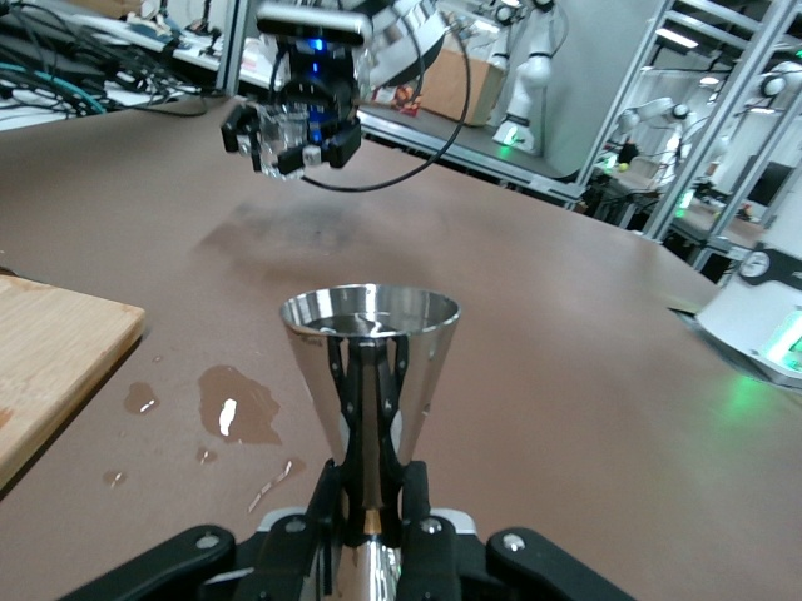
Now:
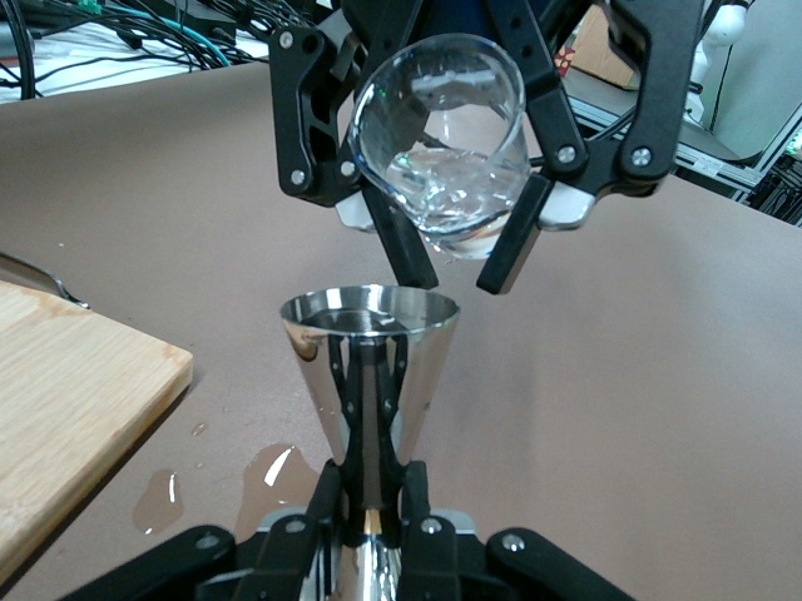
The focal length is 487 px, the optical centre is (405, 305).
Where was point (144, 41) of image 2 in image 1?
[15, 92]
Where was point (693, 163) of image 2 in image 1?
[529, 182]
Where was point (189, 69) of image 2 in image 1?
[66, 116]
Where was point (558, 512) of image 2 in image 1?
hidden
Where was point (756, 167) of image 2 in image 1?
[576, 182]
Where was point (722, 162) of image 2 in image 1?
[551, 179]
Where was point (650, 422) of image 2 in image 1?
[491, 342]
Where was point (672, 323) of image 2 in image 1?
[507, 285]
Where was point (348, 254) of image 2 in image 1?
[248, 251]
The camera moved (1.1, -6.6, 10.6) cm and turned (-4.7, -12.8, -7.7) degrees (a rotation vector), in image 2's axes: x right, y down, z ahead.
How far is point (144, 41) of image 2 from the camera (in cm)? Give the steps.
In image 1: (15, 92)
Lens distortion: small
Without the rotation = (15, 92) rotated by (4.7, 12.8, 7.7) degrees = (187, 35)
Shift in x = 187 − 144 = 43 px
Pixels from centre = 187 − 405 = -218 px
Depth = (focal length × move right − pixels from centre × move ahead) / shift = (487 × 1.1 − (-218) × 10.6) / 43 = (535.7 − (-2310.8)) / 43 = 2846.5 / 43 = 66.2 cm
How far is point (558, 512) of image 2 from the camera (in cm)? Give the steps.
In image 1: hidden, so can't triangulate
Depth ≈ 25.3 cm
